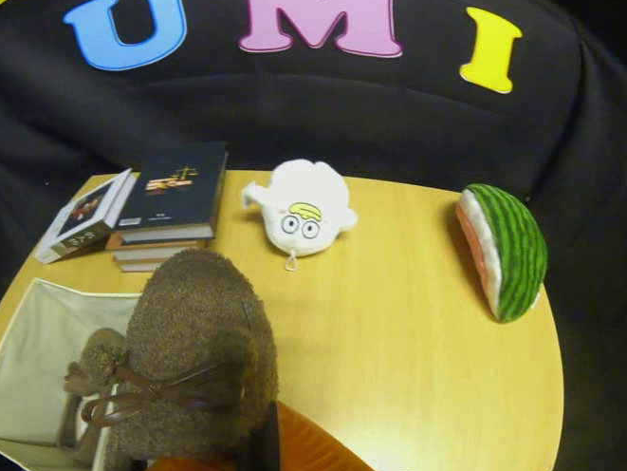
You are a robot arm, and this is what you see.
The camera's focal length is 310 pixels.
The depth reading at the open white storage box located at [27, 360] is 246 mm.
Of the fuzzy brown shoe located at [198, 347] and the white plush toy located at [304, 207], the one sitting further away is the white plush toy.
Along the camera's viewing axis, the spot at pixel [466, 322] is 453 mm out.
